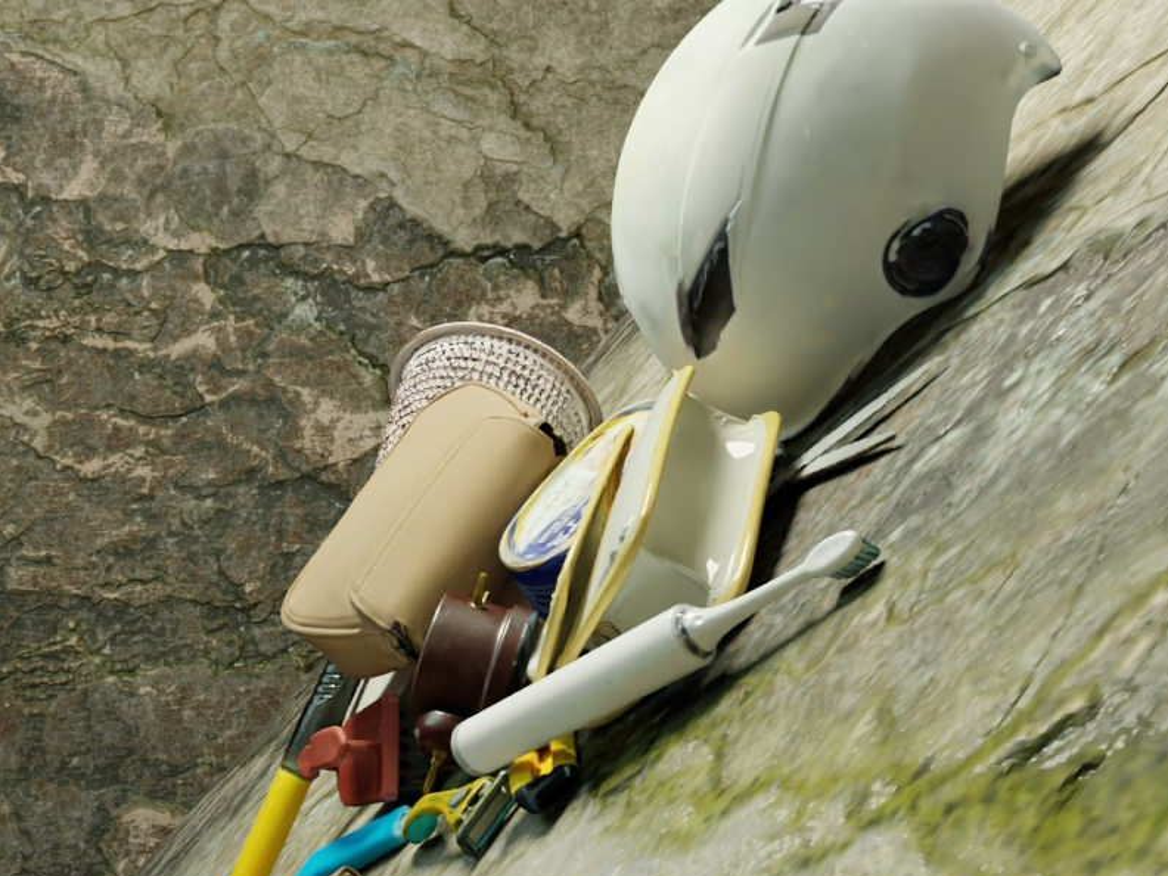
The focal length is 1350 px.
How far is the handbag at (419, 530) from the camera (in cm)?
85.2
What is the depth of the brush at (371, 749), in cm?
86.0
